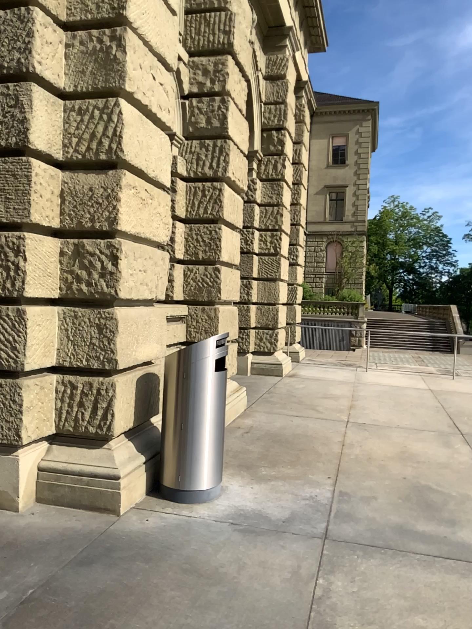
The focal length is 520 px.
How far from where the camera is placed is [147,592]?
2.65m

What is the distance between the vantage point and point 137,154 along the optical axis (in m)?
3.95

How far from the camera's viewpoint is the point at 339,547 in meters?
3.15

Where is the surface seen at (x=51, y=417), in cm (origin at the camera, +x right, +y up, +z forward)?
(-136, -81, 383)

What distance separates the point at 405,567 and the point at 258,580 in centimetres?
88

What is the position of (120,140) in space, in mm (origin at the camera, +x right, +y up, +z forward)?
(-853, 1249, 3857)

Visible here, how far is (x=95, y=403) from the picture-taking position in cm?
385

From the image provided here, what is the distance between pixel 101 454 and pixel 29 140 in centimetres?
232

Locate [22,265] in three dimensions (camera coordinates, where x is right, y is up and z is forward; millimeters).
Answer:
(-1459, 290, 3549)

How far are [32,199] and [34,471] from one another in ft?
6.35

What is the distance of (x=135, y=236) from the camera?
397cm

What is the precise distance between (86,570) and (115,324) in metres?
1.69

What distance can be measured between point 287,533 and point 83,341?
1982 millimetres

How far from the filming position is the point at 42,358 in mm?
3766

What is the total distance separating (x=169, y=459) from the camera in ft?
12.9

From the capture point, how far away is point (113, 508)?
12.0ft

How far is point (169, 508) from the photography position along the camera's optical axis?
369 centimetres
